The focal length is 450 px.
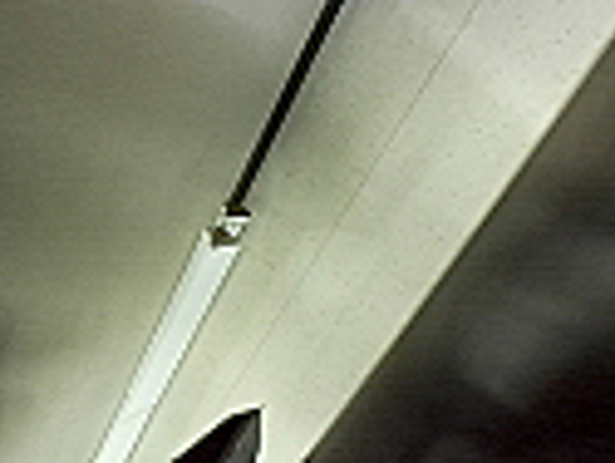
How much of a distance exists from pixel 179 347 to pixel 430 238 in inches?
21.94

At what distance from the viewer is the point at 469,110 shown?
0.685 metres

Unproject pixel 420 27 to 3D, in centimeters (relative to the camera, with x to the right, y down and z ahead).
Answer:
(17.9, -32.4, 69.3)

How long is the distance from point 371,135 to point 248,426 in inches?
27.39

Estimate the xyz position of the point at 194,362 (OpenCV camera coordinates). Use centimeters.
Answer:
(-25.6, 29.8, 103.1)

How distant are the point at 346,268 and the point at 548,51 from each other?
1.554 feet

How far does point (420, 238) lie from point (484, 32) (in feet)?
1.109

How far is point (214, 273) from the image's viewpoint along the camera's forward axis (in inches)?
32.40

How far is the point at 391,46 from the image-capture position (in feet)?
2.360

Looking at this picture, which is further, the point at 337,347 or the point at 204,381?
the point at 204,381

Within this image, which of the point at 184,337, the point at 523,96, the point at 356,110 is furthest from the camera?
the point at 184,337

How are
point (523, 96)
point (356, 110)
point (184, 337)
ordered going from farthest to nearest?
point (184, 337) > point (356, 110) > point (523, 96)

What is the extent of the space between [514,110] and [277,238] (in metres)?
0.473

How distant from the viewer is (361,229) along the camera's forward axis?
0.805m

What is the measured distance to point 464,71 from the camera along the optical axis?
2.224 feet

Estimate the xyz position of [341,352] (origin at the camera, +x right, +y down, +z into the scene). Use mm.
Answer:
(68, 234, 859)

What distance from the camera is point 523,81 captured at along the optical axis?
0.639 m

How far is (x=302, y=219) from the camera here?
84.6 cm

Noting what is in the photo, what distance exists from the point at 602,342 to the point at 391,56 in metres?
0.613

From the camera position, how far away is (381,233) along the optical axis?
789mm

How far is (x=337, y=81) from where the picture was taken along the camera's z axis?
0.764 m

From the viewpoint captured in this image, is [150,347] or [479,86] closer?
[479,86]

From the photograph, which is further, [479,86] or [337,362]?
[337,362]
